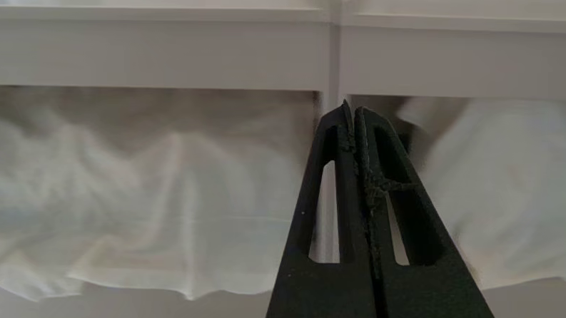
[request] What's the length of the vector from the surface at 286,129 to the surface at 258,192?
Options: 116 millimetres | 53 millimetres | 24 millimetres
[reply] 116 millimetres
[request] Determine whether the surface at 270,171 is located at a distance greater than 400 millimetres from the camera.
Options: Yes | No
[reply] Yes
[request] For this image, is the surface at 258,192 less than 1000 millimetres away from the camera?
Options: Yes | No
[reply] Yes
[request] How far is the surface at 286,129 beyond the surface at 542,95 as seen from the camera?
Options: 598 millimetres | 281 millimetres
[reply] 281 millimetres
